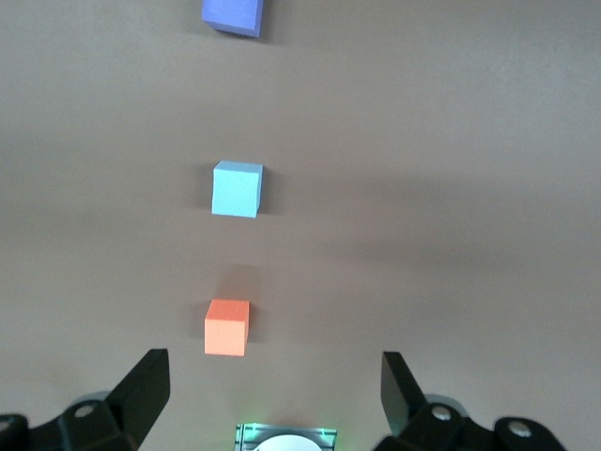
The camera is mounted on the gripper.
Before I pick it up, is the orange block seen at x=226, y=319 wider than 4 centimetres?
yes

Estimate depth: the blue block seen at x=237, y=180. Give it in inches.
approx. 18.5 inches

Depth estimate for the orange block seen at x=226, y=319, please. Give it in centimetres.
approx. 54.7 centimetres

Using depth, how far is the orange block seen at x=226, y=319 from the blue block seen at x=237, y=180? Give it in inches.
approx. 8.5 inches

